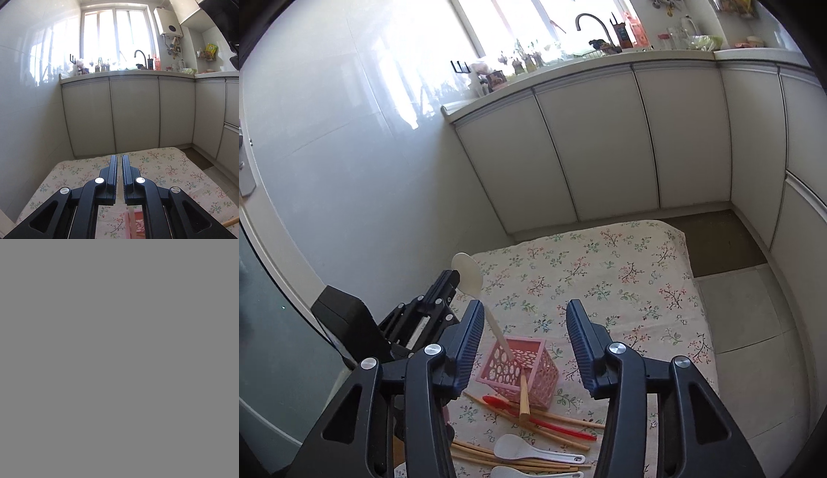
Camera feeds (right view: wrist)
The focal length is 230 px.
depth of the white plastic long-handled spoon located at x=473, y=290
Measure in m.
0.261 meters
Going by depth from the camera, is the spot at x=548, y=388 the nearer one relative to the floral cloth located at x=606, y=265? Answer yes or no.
yes
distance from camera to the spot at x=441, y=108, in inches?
32.7 inches
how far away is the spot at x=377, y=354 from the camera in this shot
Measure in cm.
10.9 centimeters
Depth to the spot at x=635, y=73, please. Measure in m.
0.572 meters
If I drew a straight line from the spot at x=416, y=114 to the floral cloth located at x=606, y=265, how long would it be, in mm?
860 millimeters
